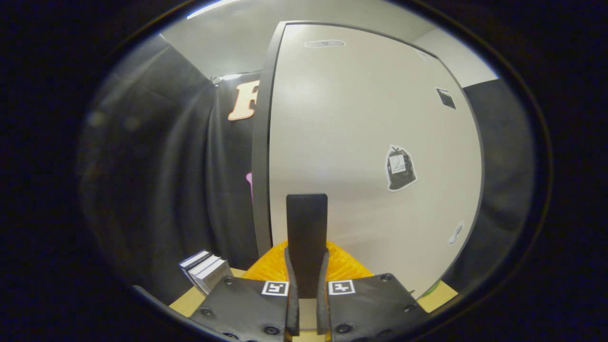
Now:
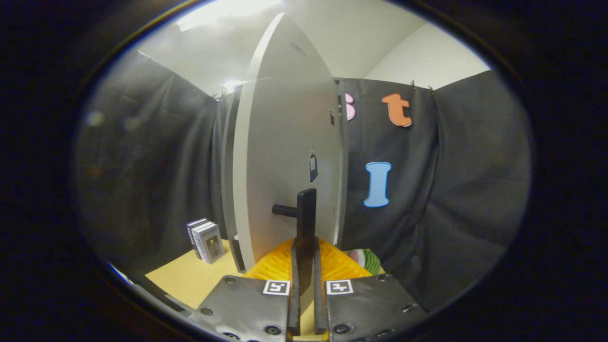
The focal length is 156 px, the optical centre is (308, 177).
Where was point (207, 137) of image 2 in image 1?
[201, 129]
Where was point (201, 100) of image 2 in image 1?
[196, 83]
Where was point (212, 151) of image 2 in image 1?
[207, 148]
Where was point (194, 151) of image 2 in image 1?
[183, 147]
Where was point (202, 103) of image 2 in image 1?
[198, 86]
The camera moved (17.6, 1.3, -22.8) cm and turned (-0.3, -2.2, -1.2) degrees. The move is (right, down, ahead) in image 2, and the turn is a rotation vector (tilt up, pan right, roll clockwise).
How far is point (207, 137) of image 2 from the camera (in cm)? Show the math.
In image 1: (201, 129)
Lens distortion: too large to triangulate
Depth by eye ≈ 91.5 cm
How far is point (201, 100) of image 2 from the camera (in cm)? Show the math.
In image 1: (196, 83)
Lens distortion: too large to triangulate
Depth by eye ≈ 77.1 cm
